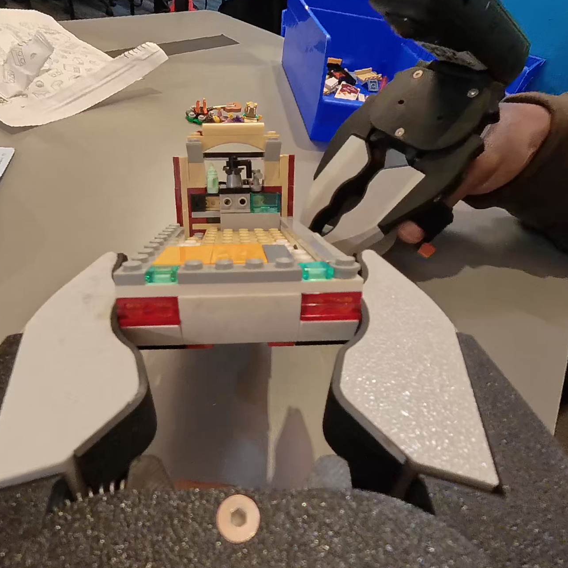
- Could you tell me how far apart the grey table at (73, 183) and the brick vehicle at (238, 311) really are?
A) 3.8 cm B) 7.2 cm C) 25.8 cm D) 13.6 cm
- C) 25.8 cm
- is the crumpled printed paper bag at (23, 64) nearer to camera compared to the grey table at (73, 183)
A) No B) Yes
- A) No
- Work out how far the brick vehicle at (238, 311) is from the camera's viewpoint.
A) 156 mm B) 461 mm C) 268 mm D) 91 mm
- D) 91 mm
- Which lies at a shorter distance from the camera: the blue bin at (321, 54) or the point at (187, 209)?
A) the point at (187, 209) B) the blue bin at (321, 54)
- A) the point at (187, 209)
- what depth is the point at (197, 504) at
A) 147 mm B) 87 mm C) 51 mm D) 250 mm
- C) 51 mm
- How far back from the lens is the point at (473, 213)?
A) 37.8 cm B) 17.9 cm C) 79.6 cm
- A) 37.8 cm
